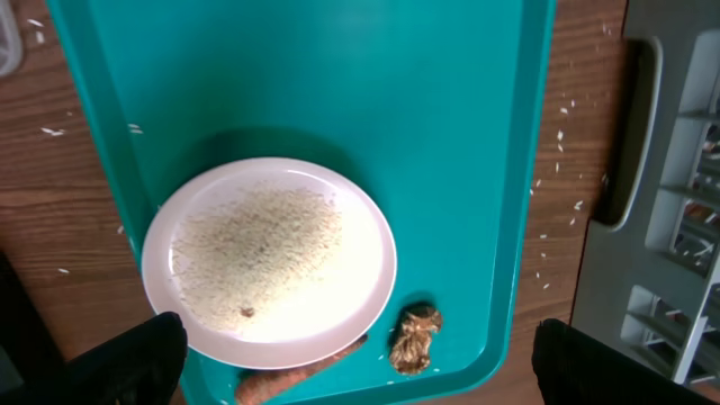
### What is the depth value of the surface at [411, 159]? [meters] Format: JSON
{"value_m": 0.279}

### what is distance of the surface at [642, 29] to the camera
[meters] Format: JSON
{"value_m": 0.257}

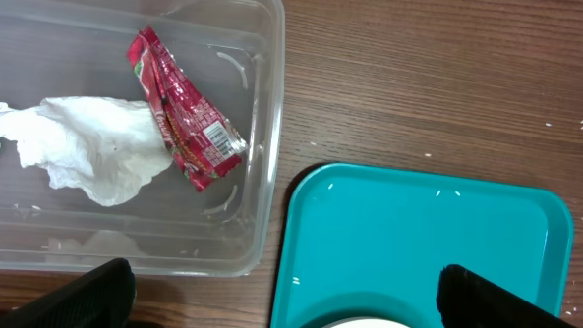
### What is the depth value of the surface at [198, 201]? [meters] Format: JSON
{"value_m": 0.296}

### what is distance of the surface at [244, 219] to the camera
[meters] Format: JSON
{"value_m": 0.302}

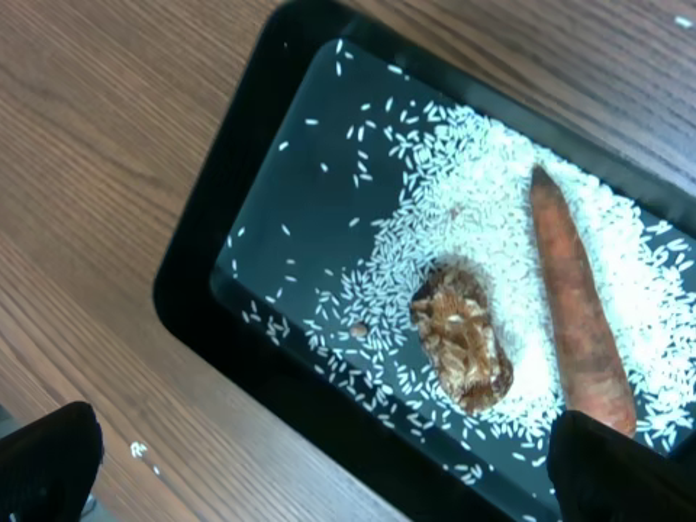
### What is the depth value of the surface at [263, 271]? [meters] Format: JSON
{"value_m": 0.274}

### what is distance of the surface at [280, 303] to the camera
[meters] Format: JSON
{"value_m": 0.274}

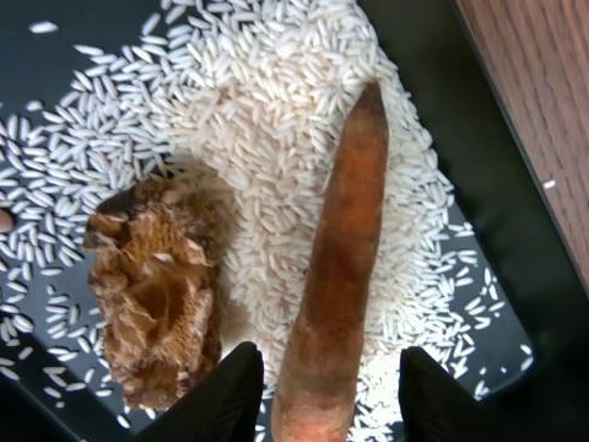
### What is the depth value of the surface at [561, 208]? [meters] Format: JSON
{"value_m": 0.128}

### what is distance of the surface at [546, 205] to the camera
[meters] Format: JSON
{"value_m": 0.084}

